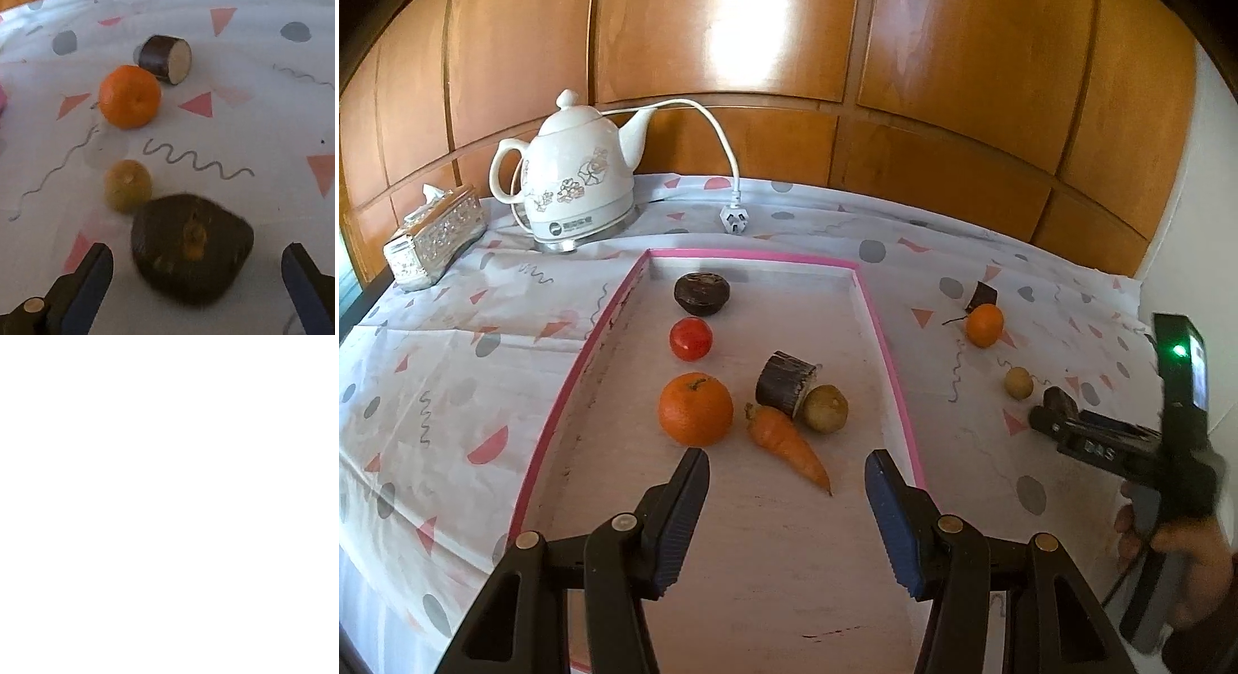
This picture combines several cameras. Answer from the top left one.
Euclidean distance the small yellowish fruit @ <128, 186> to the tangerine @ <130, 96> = 6 centimeters.
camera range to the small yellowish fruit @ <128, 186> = 13 centimeters.
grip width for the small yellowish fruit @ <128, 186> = 2 centimeters.
